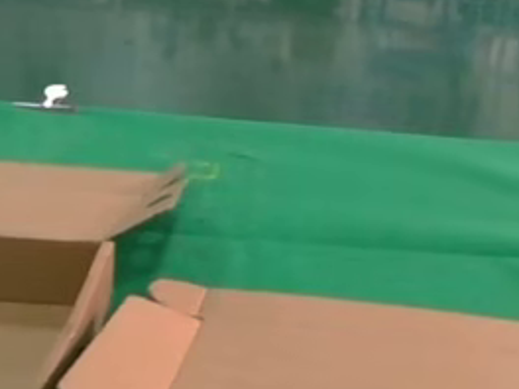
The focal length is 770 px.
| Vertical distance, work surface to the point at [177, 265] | 0 mm |
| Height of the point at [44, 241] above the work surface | 48 mm |
